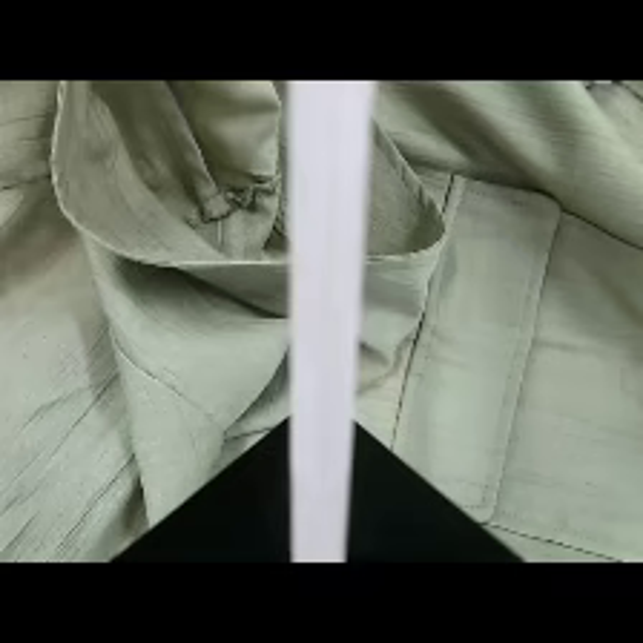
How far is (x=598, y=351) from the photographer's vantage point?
1.004 ft

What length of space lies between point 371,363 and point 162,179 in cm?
11.4

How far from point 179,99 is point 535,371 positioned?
18.8 cm

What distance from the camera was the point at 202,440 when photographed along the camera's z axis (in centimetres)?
24.8

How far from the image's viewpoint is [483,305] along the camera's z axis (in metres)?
0.300

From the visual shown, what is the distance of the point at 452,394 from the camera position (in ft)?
0.963

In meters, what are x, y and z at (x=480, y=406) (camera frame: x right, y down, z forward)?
(0.077, 0.032, 0.295)

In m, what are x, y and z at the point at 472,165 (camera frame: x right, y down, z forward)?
(0.076, -0.074, 0.305)

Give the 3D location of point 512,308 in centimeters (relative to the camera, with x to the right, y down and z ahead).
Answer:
(9.3, -1.0, 30.2)

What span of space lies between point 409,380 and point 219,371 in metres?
0.085

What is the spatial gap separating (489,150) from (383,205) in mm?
52

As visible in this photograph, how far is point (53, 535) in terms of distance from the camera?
25.9 cm

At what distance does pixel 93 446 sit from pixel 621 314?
9.21 inches

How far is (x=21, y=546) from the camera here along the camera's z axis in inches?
10.18

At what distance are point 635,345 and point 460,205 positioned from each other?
0.101 metres

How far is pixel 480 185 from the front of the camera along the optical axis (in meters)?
0.307

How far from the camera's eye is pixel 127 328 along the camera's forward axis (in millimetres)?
246

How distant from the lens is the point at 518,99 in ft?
0.920
